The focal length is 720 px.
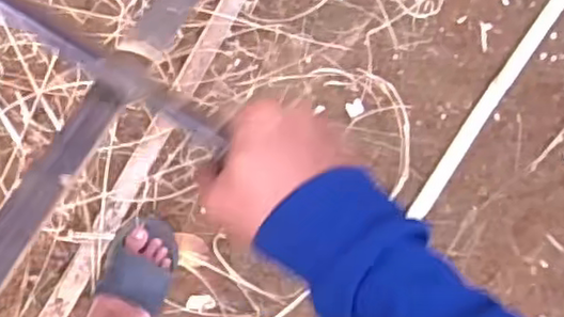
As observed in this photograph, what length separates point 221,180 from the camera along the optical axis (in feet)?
1.42

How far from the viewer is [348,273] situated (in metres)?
0.40

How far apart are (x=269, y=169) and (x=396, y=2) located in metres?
1.01

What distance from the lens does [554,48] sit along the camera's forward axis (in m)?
1.49

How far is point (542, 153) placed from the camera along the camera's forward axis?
147.7 centimetres

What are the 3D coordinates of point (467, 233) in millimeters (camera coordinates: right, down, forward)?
(353, 142, 1413)

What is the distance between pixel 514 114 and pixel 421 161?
22.5cm

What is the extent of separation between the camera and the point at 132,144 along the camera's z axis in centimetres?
123.3

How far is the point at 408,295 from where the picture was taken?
384mm

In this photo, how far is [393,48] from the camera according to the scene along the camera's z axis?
1373mm

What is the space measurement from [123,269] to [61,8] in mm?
460

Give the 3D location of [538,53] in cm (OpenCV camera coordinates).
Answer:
(51.4, -21.2, 147.2)

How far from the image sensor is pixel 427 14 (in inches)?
54.29

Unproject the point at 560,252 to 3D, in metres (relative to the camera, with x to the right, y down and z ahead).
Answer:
(0.560, 0.188, 1.503)

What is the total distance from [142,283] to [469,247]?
24.35 inches

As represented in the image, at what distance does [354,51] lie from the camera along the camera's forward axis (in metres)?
1.35

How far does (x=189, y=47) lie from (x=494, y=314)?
0.94m

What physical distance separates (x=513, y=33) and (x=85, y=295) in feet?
3.12
